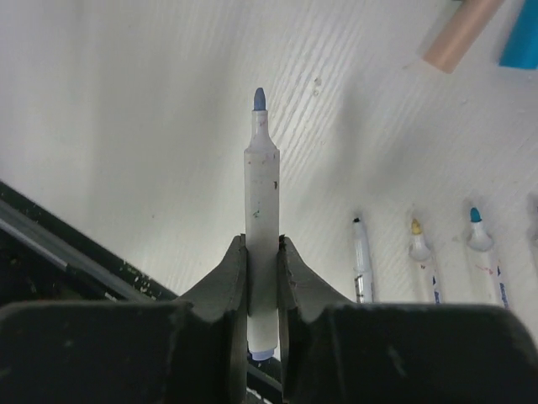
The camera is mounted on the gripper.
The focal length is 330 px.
[request] How wide is the white pen barrel at (262, 155), for grasping purposes?
[reply] 1.2 centimeters
[request] how long the white pen barrel at (262, 155) in real life
[reply] 9.6 centimeters
[request] Could you estimate how far the white pen barrel at (262, 155) is from the camera?
[reply] 11.3 centimeters
